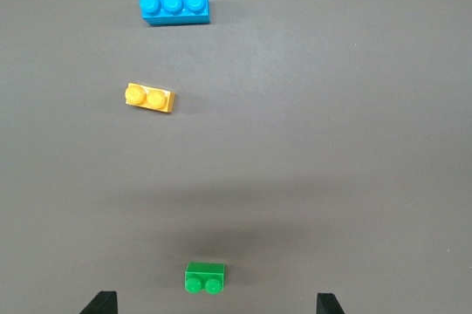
How much should the hand move in the plane at right angles to the fingers to point right at the yellow block seen at (150, 98)? [cm]

11.9 centimetres left and 14.1 centimetres up.

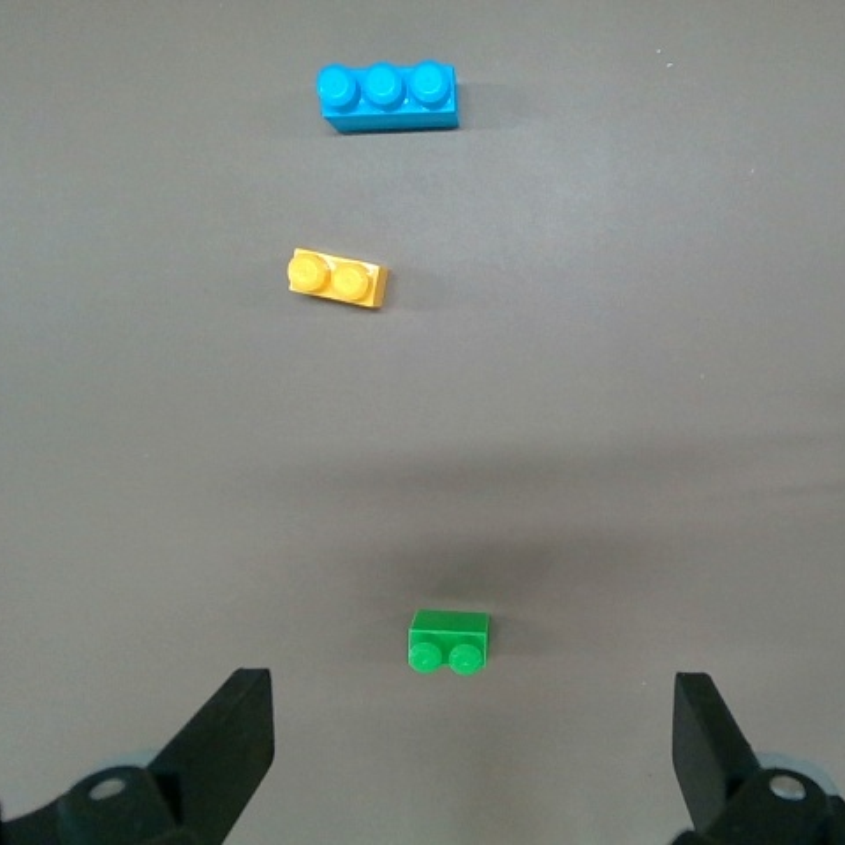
How much should the hand move in the plane at right angles to the fingers to point right at the yellow block seen at (338, 279)? [cm]

11.9 centimetres left and 14.1 centimetres up.

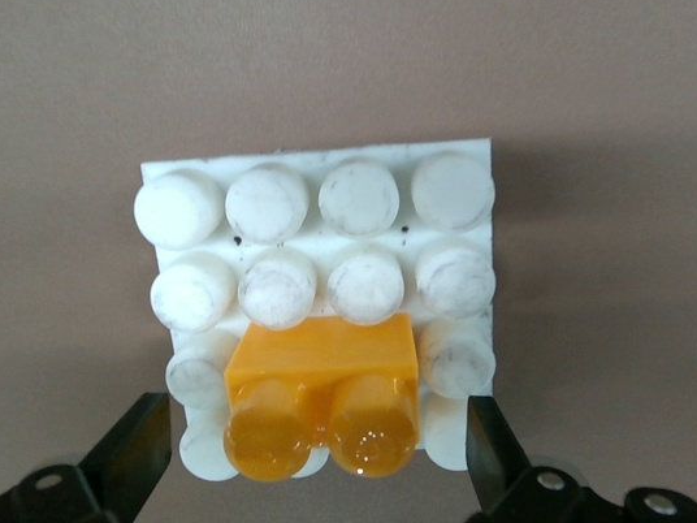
How much should the hand move in the plane at right angles to the fingers to point right at the block seen at (323, 400)? [cm]

0.1 centimetres right and 0.3 centimetres up.

